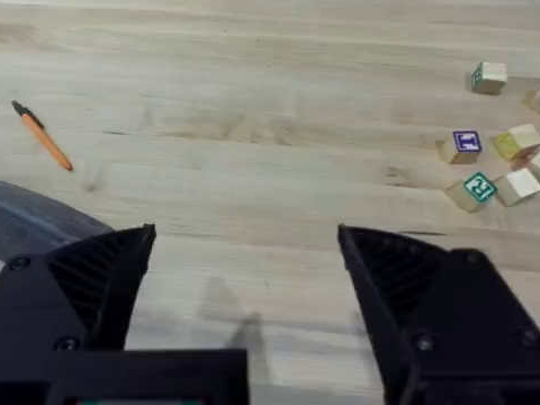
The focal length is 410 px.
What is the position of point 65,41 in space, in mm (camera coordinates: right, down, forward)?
(-311, -247, 603)

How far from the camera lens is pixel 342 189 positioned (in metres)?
0.510

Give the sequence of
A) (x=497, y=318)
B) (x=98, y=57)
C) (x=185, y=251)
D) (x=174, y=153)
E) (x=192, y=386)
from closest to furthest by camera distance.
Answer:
1. (x=192, y=386)
2. (x=497, y=318)
3. (x=185, y=251)
4. (x=174, y=153)
5. (x=98, y=57)

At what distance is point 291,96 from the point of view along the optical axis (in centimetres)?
56.5

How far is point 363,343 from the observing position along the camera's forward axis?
17.28 inches

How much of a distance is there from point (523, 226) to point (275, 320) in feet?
1.002

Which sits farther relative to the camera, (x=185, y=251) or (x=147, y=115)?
(x=147, y=115)

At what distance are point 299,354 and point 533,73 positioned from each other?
491 mm

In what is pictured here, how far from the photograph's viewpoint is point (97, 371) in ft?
0.315

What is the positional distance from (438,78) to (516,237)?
23.5cm

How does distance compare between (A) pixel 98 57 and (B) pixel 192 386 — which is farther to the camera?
(A) pixel 98 57

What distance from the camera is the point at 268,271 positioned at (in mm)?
468

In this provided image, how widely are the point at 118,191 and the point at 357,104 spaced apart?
33.3 centimetres

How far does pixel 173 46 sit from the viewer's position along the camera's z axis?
1.968 feet

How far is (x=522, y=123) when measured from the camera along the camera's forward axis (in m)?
0.550

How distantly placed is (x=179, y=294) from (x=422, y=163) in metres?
0.334

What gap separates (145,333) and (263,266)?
14.8cm

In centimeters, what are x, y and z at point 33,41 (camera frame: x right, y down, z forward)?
(-36.3, -24.8, 60.3)

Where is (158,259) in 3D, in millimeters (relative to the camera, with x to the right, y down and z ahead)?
(-130, 66, 471)

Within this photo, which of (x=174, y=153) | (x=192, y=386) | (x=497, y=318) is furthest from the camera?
(x=174, y=153)

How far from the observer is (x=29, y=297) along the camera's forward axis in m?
0.122

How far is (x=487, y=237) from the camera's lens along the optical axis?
0.487m

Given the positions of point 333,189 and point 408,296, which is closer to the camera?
point 408,296
